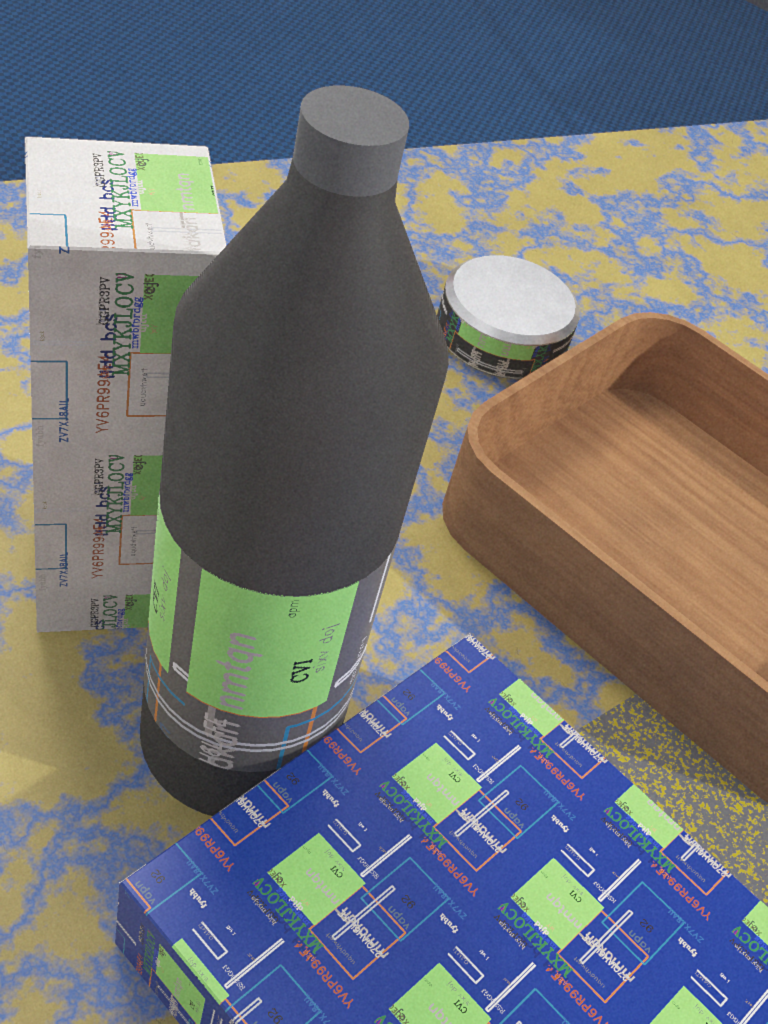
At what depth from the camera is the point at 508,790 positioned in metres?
0.510

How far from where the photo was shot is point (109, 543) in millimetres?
546

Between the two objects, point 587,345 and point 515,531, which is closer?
point 515,531

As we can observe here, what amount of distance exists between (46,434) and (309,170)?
0.195 m

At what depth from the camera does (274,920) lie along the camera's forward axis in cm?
45.5

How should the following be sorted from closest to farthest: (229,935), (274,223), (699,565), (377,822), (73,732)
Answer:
(274,223) < (229,935) < (377,822) < (73,732) < (699,565)

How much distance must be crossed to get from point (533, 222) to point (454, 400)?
0.691 feet

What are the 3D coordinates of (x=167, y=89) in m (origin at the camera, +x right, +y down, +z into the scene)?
(-0.375, -0.733, 2.183)

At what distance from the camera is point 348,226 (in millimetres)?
351

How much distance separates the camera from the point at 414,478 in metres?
0.426

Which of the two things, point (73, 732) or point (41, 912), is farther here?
point (73, 732)

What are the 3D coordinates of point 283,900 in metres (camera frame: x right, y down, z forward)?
(-0.037, 0.142, 0.461)

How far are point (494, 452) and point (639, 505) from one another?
0.289 feet

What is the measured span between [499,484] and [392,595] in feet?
0.257

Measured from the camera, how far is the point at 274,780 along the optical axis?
0.493 metres

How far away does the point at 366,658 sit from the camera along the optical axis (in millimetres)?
608

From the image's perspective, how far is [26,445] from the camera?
660 millimetres
